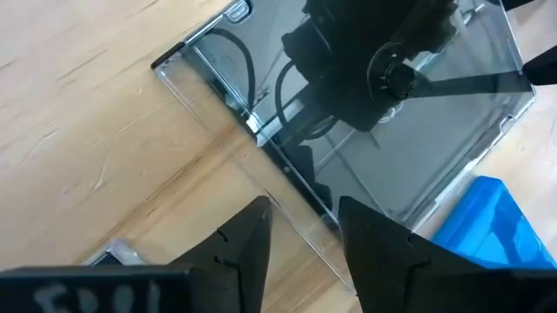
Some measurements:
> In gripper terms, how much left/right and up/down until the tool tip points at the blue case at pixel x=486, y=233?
8.5 centimeters right, 2.2 centimeters down
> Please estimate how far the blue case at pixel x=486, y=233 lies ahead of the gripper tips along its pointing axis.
1.4 centimeters
